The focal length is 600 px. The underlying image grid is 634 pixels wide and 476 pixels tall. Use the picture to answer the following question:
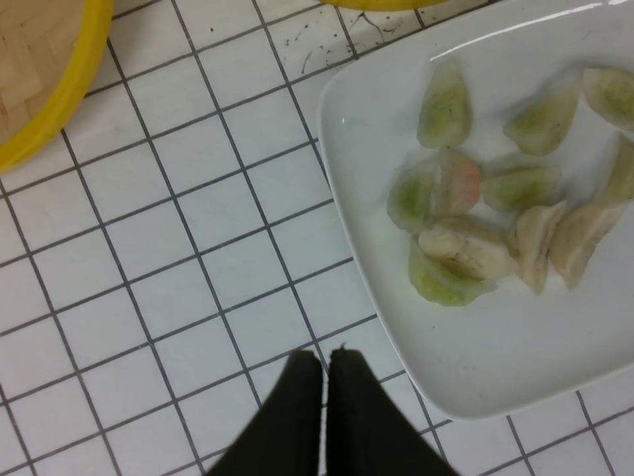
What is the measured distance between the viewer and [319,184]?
37.9cm

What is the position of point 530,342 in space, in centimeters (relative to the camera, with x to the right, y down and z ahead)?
(13.5, 6.6, 37.7)

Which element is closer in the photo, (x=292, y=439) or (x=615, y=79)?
(x=292, y=439)

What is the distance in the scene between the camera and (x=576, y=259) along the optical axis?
36.1 cm

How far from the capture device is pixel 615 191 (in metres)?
0.37

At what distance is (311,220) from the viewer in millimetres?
378

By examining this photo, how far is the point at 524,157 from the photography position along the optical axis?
1.233 ft

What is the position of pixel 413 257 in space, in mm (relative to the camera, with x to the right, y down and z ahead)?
(58, 12, 363)

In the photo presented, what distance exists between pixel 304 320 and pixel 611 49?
0.26 metres

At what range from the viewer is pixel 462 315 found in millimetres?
375

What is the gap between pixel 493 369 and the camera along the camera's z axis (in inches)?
14.76

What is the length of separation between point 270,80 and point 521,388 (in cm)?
25.0

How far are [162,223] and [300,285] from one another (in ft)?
0.31

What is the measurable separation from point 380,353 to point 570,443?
135 mm

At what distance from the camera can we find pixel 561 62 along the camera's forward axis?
38.3cm

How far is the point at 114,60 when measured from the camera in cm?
37.6

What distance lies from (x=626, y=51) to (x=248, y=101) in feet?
0.79

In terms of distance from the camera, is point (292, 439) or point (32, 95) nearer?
point (292, 439)

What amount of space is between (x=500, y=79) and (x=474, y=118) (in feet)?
0.10

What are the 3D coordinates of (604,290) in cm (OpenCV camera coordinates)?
(18.3, 3.3, 38.1)

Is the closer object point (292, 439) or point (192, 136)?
point (292, 439)
